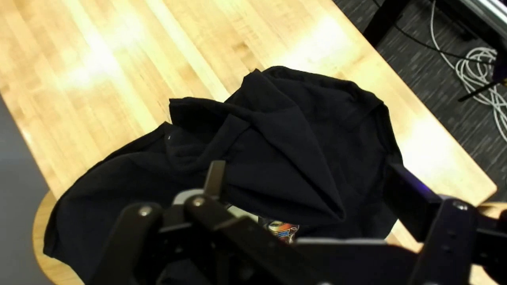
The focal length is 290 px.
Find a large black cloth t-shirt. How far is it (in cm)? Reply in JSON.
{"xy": [280, 132], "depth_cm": 38.1}
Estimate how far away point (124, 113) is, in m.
0.51
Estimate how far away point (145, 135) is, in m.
0.49
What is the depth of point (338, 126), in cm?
46.6
